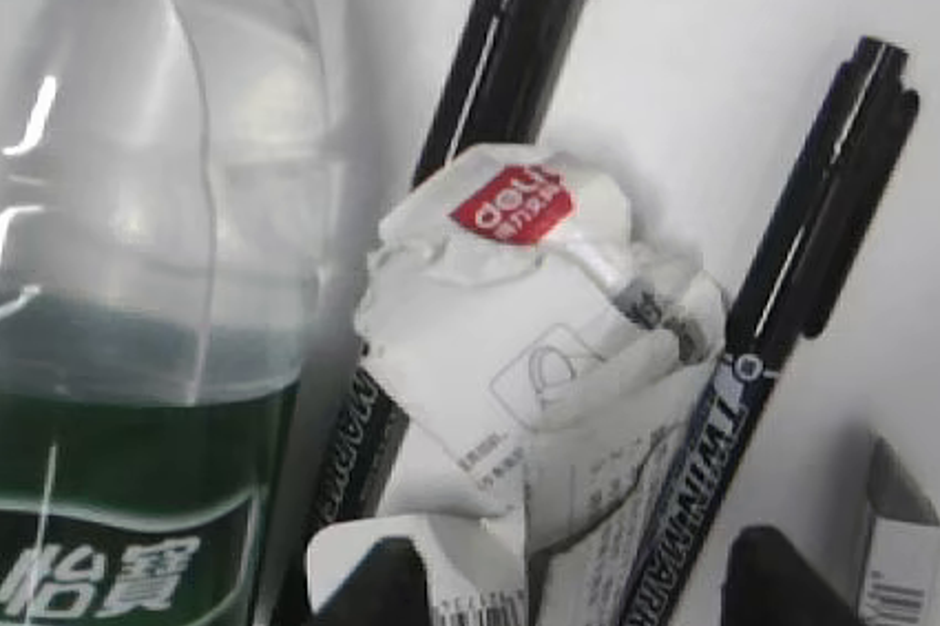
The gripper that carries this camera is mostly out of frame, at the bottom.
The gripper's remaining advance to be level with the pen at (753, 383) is 4.7 centimetres.
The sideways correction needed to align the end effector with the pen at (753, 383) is 2.7 centimetres right.
